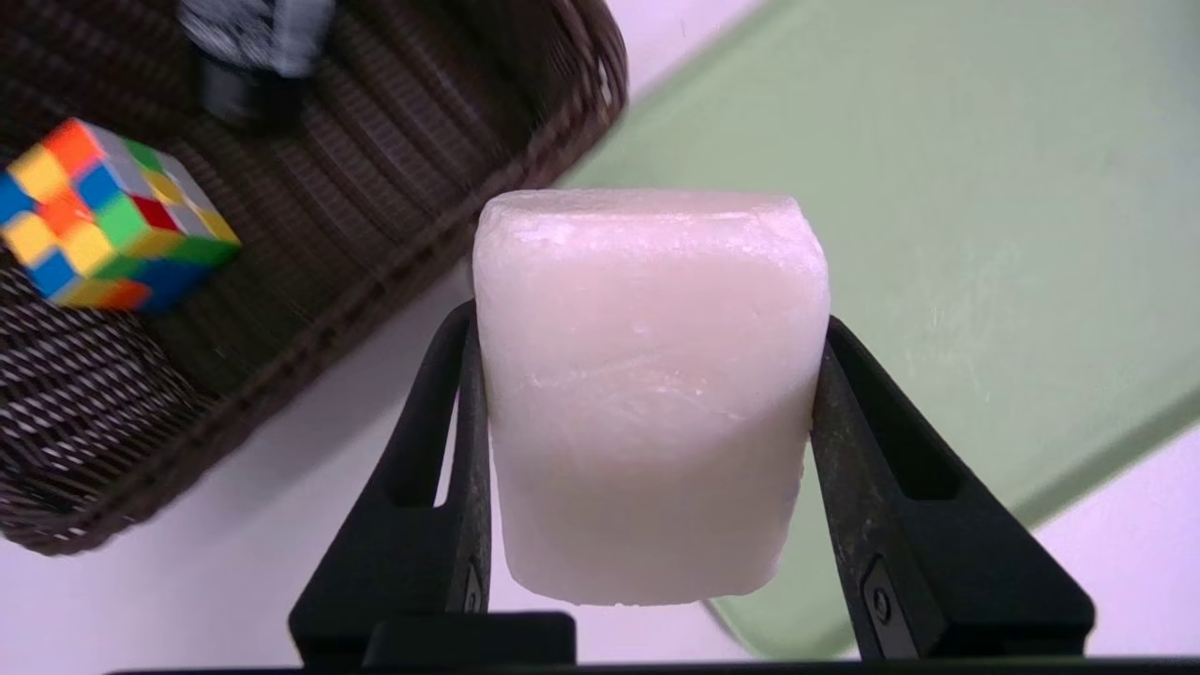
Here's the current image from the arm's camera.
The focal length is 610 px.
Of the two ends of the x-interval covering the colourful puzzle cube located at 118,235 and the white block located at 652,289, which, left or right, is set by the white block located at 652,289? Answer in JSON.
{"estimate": "right"}
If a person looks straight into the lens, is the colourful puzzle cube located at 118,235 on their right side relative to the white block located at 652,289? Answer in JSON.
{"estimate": "yes"}
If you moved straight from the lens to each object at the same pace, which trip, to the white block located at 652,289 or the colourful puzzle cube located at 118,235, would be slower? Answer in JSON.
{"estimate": "the colourful puzzle cube"}
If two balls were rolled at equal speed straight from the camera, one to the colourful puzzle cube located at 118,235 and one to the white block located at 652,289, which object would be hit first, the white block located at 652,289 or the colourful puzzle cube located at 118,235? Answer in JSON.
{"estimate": "the white block"}
